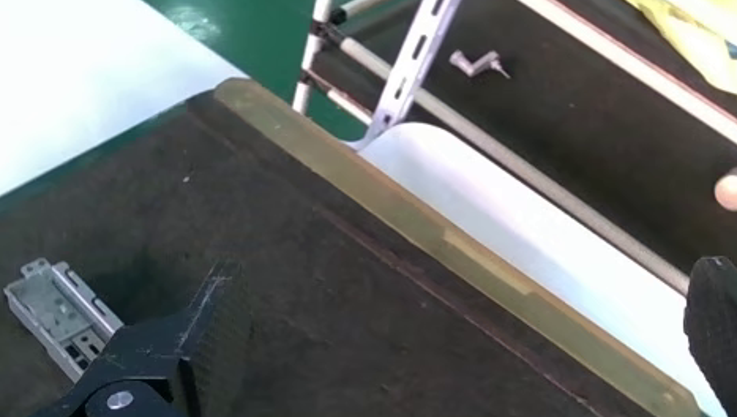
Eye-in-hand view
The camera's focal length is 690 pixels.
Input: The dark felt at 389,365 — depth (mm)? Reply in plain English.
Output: Looking through the camera, the dark felt at 389,365 is about 429 millimeters away.
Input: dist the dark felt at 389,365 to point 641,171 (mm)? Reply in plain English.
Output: Measured in 3D, the distance from the dark felt at 389,365 to point 641,171 is 1100 millimeters.
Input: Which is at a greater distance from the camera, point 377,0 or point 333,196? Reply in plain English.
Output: Of the two, point 377,0 and point 333,196, the farther is point 377,0.
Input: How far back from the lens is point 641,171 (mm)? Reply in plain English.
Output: Point 641,171 appears at a camera distance of 1368 millimeters.
